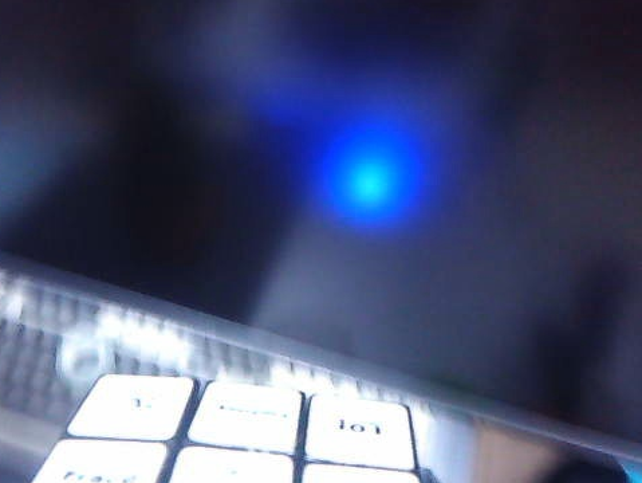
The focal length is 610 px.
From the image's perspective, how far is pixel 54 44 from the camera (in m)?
0.302

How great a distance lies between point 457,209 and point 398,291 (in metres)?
0.066

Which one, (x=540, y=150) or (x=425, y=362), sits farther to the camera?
(x=425, y=362)

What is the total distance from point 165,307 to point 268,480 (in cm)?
33.7

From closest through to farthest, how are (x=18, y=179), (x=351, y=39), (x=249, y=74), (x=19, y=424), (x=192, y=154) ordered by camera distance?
1. (x=351, y=39)
2. (x=249, y=74)
3. (x=192, y=154)
4. (x=18, y=179)
5. (x=19, y=424)

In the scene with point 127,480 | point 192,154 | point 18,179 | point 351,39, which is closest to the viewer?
point 127,480

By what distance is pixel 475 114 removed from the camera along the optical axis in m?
0.273

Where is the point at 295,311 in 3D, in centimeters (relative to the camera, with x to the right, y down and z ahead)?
(-1.6, 4.4, 38.1)

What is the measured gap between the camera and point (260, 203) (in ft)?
1.093

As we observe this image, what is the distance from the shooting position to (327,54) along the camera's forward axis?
27.1 cm

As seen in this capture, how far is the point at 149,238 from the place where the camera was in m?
0.372

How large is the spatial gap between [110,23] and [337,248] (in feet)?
0.532

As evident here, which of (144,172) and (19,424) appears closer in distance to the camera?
(144,172)

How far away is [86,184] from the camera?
1.172 ft

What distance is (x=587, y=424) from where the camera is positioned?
37.7 cm

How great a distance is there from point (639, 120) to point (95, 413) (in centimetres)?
24.4

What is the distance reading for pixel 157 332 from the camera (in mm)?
560

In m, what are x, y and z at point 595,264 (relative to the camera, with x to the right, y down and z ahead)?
(0.133, 0.011, 0.306)

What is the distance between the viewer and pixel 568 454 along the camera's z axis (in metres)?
0.554

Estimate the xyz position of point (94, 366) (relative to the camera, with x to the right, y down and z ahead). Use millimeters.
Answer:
(-194, 108, 514)

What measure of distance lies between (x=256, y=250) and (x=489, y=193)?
135 mm

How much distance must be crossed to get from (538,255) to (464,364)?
93 mm

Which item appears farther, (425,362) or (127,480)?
(425,362)
